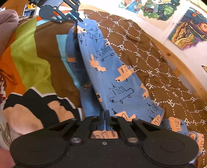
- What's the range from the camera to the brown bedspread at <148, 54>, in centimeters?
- Depth: 43.8 centimeters.
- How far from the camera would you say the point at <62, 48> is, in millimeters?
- I'd say 250 millimeters.
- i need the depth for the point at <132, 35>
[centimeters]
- About 43.6 centimeters.
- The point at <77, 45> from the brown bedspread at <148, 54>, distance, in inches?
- Roughly 13.8 inches.
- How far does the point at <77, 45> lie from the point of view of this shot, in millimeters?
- Roughly 278 millimeters from the viewpoint.
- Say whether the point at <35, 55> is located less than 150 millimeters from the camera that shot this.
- No
